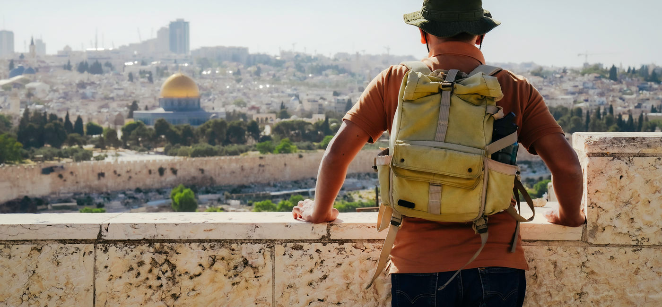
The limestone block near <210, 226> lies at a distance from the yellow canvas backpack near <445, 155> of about 101 centimeters.
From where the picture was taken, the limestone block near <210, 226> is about 358 centimeters away.
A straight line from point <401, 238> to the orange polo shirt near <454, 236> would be 16 centimeters long.
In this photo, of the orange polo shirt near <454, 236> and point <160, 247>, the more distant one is point <160, 247>.
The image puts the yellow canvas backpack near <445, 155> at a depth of 294 centimeters.
